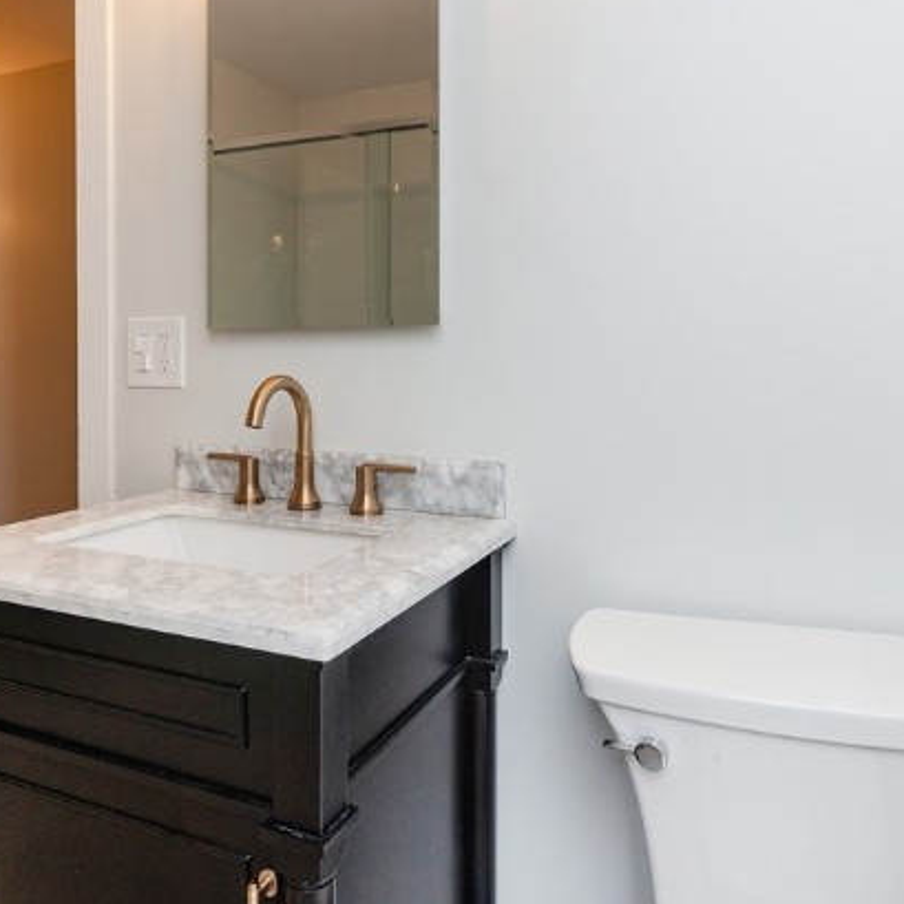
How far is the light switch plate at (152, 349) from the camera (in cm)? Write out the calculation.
Opposite edges: (156, 317), (156, 389)
Actual size ≈ 12.8 cm
Apparent size = 389 − 317 = 72 px
Focal length ≈ 750 px
Depth = focal length × actual size / apparent size = 750 × 12.8 / 72 = 133.3 cm
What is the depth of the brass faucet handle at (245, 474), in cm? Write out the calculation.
Opposite edges: (207, 459), (258, 459)
Actual size ≈ 8.4 cm
Apparent size = 258 − 207 = 51 px
Depth = focal length × actual size / apparent size = 750 × 8.4 / 51 = 123.5 cm
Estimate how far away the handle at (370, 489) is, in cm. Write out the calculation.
Opposite edges: (354, 471), (417, 471)
Actual size ≈ 9.1 cm
Apparent size = 417 − 354 = 63 px
Depth = focal length × actual size / apparent size = 750 × 9.1 / 63 = 108.3 cm
